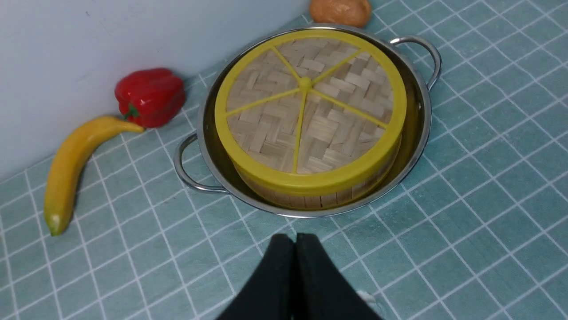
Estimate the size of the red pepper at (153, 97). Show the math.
Physical size ≈ 8.8 cm
Edge pixels: (119, 104), (184, 92)
Apparent size = √((184 - 119)² + (104 - 92)²) = 66 px
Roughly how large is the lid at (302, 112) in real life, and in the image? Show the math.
Physical size ≈ 21.2 cm
Edge pixels: (215, 118), (406, 105)
Apparent size = √((406 - 215)² + (118 - 105)²) = 191 px
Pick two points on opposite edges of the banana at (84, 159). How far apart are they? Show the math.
Physical size ≈ 15.4 cm
Edge pixels: (43, 212), (117, 118)
Apparent size = √((117 - 43)² + (212 - 118)²) = 120 px
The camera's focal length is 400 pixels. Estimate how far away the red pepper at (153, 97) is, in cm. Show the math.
Distance from the camera = focal length · physical size / apparent size = 400 · 8.8 / 66 = 53.3 cm
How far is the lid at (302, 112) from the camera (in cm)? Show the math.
Distance from the camera = focal length · physical size / apparent size = 400 · 21.2 / 191 = 44.4 cm
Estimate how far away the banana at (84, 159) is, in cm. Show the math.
Distance from the camera = focal length · physical size / apparent size = 400 · 15.4 / 120 = 51.3 cm
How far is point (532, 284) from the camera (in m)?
0.412
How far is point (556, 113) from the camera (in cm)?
50.7
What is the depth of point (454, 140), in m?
0.504
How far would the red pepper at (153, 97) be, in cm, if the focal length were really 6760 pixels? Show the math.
Distance from the camera = focal length · physical size / apparent size = 6760 · 8.8 / 66 = 901.3 cm
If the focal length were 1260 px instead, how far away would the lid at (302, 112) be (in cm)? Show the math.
Distance from the camera = focal length · physical size / apparent size = 1260 · 21.2 / 191 = 139.9 cm
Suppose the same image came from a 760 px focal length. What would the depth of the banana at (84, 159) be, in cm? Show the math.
Distance from the camera = focal length · physical size / apparent size = 760 · 15.4 / 120 = 97.5 cm
